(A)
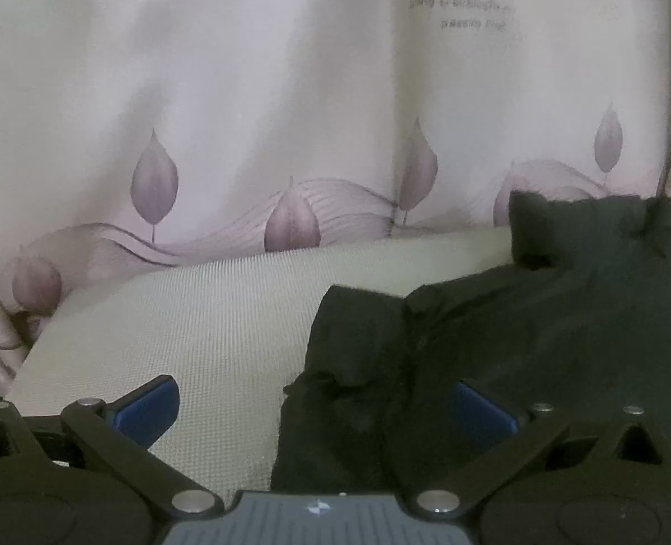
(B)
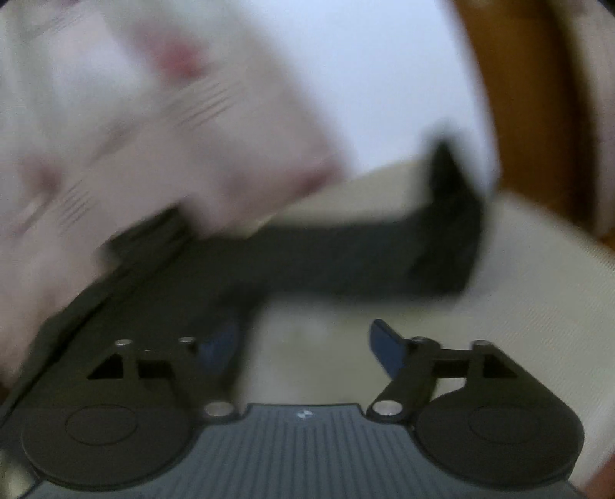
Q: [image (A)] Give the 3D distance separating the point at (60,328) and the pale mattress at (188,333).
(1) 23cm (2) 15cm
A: 2
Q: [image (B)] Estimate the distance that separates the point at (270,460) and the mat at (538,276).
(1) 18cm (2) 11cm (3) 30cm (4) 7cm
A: 3
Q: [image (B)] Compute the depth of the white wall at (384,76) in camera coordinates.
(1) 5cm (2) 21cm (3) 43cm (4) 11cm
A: 3
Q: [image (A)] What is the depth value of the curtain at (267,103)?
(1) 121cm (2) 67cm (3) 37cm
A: 3
